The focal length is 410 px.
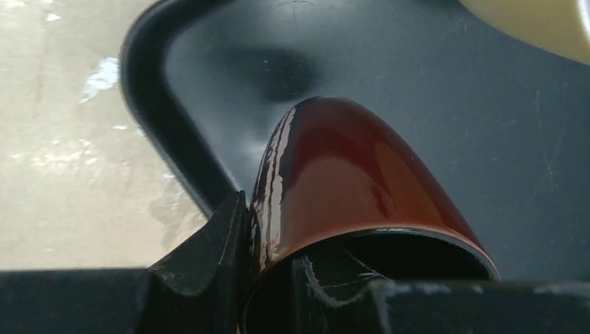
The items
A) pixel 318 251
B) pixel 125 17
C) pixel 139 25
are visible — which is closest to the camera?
pixel 318 251

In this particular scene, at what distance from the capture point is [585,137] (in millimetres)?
255

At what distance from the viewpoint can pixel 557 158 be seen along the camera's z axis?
0.853 feet

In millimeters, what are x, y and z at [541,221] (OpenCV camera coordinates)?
(163, 36, 283)

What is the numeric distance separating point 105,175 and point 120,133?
2.7cm

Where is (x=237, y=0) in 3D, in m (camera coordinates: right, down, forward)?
(-0.027, -0.078, 0.187)

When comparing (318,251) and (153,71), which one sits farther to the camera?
(153,71)

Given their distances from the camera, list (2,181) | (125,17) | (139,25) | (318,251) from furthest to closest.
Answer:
(2,181) → (125,17) → (139,25) → (318,251)

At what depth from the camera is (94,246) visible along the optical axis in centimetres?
24.0

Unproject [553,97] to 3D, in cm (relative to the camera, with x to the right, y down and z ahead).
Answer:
(14.6, -3.9, 23.9)

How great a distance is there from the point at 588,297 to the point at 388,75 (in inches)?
7.55

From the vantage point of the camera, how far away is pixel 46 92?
0.19m

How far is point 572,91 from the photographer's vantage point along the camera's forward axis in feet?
0.78

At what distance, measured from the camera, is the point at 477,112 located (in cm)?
23.6

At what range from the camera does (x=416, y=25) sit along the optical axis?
0.679 feet

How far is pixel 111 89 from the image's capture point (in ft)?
0.65

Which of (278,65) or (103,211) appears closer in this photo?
(278,65)

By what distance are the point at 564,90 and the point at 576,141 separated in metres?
0.04

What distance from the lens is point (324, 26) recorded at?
7.86 inches

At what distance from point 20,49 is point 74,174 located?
0.07m

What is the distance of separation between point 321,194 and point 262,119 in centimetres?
11.9

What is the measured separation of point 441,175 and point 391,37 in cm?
9.2

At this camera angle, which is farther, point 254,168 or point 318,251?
point 254,168
